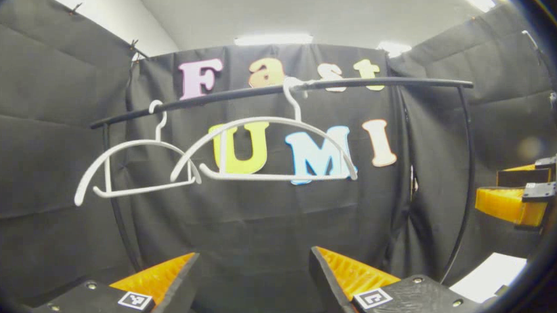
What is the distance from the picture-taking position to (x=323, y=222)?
1.05m

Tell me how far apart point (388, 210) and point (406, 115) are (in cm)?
70.2

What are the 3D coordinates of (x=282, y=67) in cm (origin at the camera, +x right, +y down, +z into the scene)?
(3.5, -62.1, 118.7)

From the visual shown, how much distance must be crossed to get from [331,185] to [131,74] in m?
1.39

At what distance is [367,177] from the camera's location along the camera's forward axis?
1124 mm

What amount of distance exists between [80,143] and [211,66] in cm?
88.1

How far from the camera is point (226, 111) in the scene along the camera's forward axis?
1101 mm

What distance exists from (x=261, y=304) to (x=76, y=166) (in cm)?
125.0

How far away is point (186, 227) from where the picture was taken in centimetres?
93.6

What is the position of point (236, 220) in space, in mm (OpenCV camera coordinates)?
(-200, 362, 988)

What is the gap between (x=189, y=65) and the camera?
106.6 cm

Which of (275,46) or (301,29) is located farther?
(301,29)

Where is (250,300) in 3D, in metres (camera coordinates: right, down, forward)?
(-0.124, 0.941, 0.933)

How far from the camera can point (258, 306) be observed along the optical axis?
0.94 meters

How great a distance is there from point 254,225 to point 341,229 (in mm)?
477

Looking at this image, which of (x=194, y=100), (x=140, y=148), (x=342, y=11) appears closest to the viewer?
(x=194, y=100)

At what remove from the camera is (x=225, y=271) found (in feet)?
3.08

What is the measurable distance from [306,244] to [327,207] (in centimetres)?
25.1

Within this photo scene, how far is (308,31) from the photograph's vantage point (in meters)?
2.19

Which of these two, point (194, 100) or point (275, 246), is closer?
point (194, 100)

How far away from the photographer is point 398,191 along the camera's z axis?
1.13 metres

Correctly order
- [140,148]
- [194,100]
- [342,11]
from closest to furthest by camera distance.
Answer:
[194,100] → [140,148] → [342,11]

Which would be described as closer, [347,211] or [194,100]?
[194,100]
